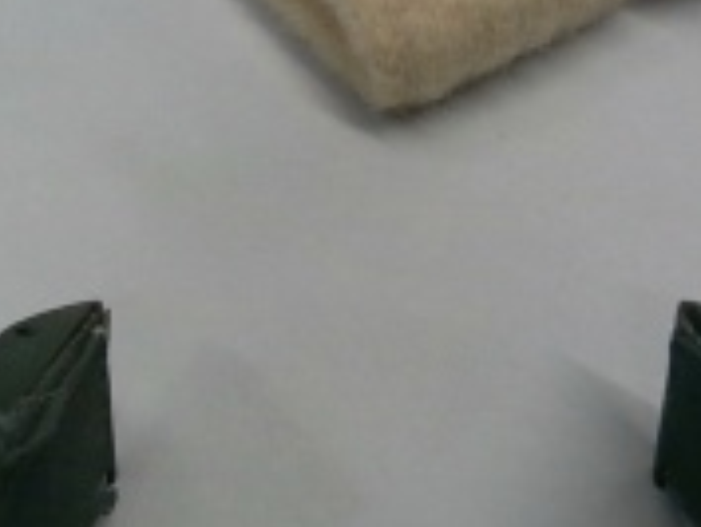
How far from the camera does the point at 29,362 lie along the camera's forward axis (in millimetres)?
78

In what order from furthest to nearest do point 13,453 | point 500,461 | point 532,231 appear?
1. point 532,231
2. point 500,461
3. point 13,453

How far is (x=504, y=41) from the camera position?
0.141 metres

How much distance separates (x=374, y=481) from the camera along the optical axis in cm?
11.0

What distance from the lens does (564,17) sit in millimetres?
145

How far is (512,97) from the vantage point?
0.486ft

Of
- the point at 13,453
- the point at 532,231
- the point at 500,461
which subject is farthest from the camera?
the point at 532,231

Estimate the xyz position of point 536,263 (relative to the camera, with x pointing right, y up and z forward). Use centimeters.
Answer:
(2.8, 0.0, 13.0)

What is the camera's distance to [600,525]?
0.109 metres

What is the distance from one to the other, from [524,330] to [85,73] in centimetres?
8.4

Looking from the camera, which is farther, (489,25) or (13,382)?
(489,25)

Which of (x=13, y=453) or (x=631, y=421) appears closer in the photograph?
(x=13, y=453)

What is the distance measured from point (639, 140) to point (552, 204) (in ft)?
0.069

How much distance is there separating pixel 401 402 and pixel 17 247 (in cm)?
6.1

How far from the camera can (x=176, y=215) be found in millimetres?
131

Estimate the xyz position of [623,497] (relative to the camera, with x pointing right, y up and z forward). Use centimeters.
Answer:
(3.5, -3.0, 11.1)

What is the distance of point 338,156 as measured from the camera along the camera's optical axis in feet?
0.457

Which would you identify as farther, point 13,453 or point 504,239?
point 504,239

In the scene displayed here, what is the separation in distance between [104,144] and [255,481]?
0.061m

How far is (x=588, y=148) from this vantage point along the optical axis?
0.143m

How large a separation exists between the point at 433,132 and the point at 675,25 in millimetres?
52

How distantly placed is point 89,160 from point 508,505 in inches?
3.24

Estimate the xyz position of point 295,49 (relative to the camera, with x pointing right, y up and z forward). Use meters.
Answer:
(-0.010, 0.037, 0.152)
